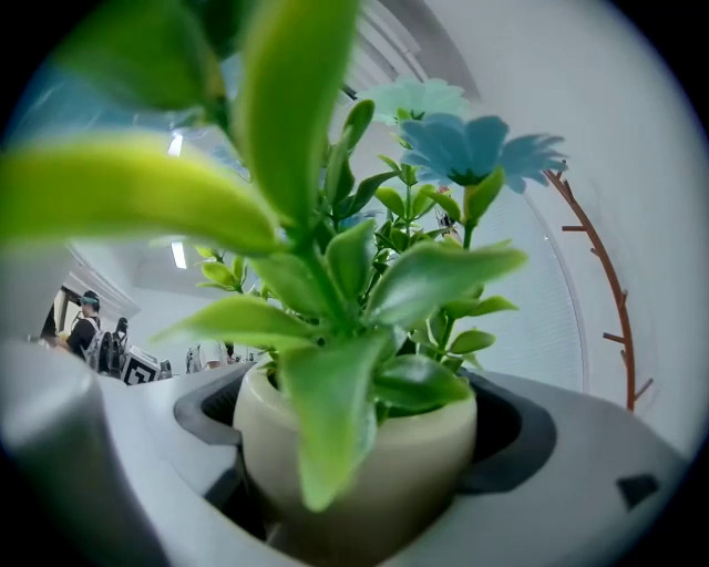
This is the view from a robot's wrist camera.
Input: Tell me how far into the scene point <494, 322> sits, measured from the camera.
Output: 0.563 metres
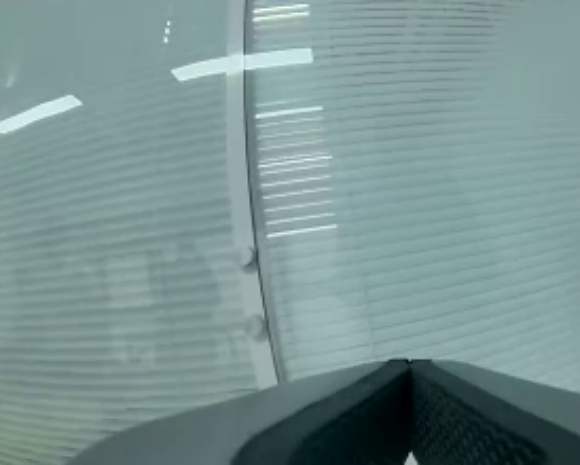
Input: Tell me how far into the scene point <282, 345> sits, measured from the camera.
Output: 0.464 metres
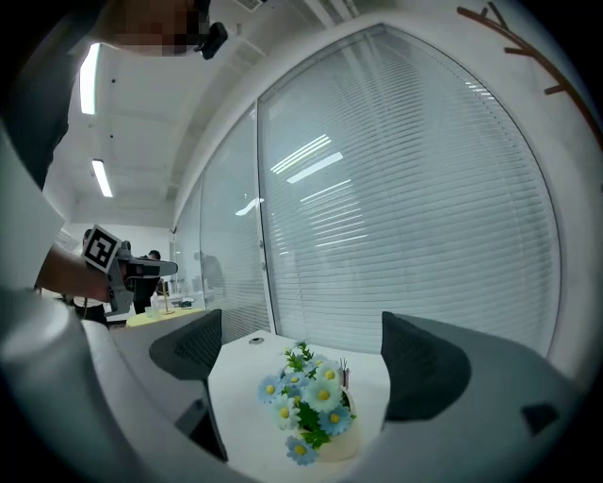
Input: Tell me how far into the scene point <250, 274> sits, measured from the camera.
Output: 0.695 metres
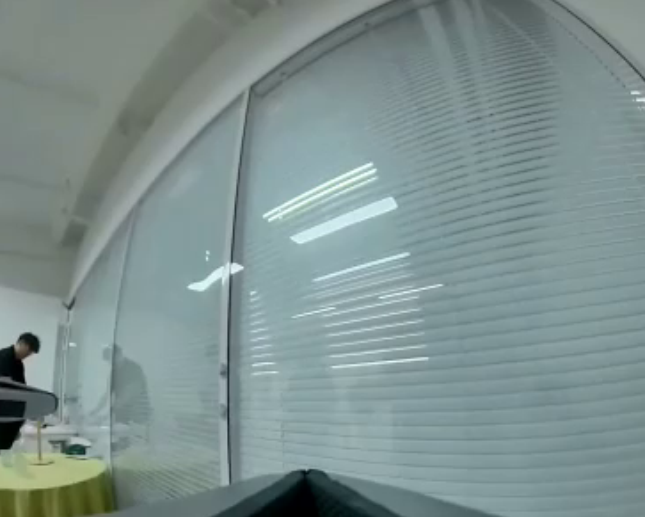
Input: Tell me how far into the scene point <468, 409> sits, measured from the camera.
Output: 0.294 metres
